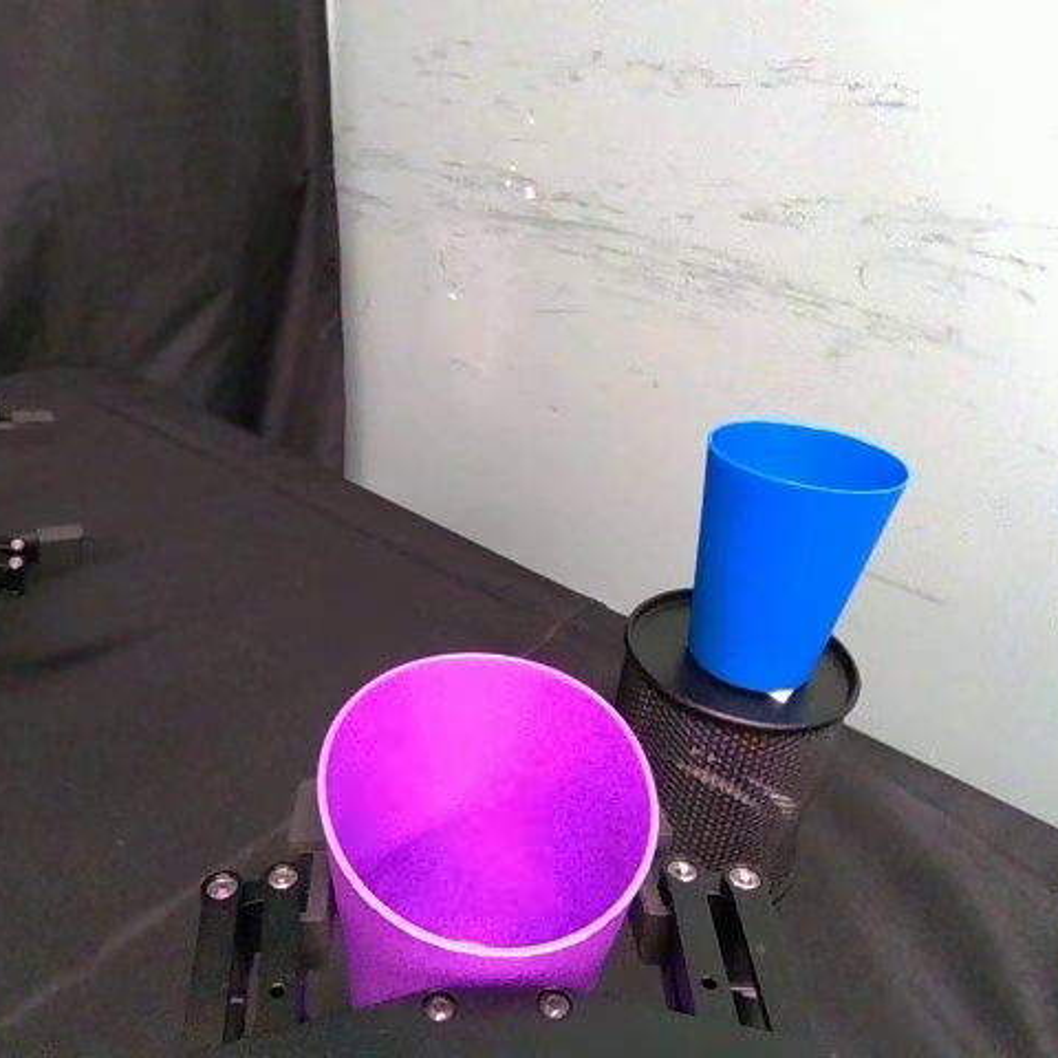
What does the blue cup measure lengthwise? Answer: 9.4 centimetres
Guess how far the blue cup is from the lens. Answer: 26.2 centimetres
